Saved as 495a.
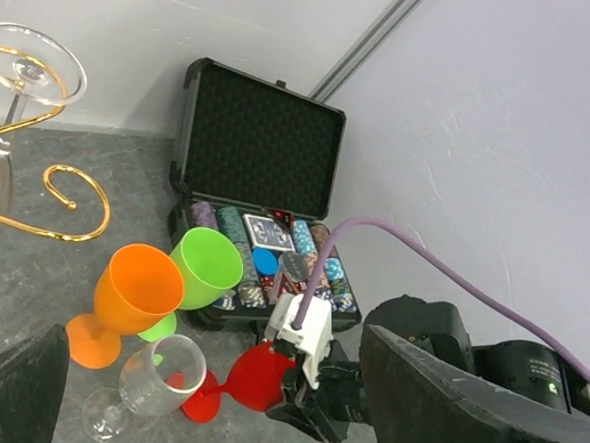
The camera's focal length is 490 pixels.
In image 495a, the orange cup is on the left.
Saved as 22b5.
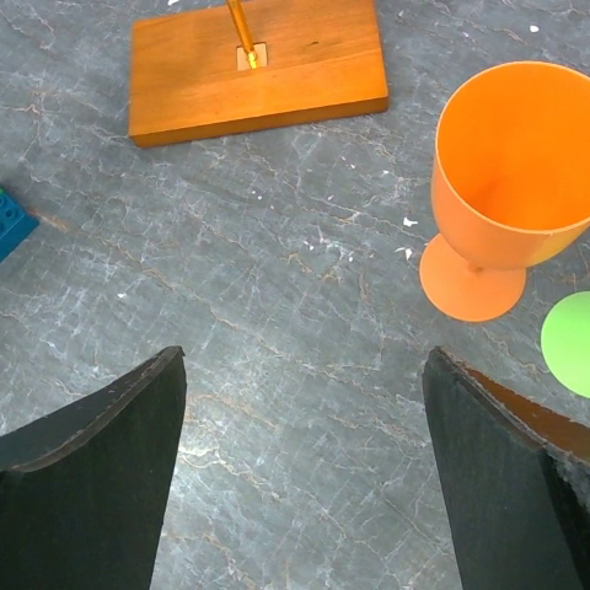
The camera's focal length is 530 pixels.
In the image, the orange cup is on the right.
